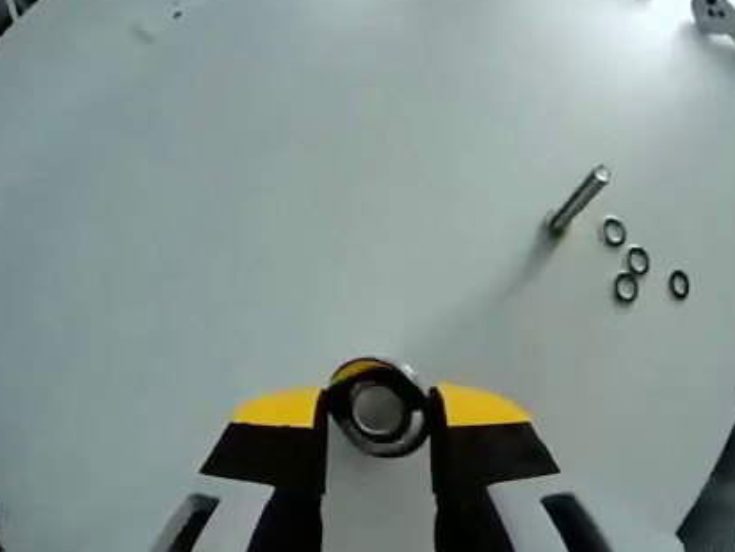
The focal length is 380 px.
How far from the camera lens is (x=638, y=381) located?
164 millimetres

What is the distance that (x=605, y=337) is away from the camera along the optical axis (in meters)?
0.173

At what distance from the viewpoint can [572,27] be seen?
0.787 ft

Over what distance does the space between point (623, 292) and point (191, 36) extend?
38.6cm

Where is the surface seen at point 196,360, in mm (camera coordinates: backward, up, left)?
(-183, -47, 90)

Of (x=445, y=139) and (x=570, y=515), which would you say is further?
(x=445, y=139)

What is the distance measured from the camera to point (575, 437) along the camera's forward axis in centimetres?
16.0

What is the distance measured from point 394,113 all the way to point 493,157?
6.8 cm

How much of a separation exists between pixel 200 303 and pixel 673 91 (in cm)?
39.7

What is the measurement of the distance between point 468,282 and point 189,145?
0.197m

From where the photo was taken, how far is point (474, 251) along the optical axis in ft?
0.627

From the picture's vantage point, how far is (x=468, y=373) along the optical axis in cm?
17.4

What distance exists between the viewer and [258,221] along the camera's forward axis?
0.666ft

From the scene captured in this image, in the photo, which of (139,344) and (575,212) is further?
(139,344)

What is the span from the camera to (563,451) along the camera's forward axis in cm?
15.9

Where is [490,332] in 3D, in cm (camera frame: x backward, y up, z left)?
(-17.9, -2.9, -6.0)

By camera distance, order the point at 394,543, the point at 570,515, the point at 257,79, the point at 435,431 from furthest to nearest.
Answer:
the point at 257,79 > the point at 394,543 > the point at 435,431 > the point at 570,515
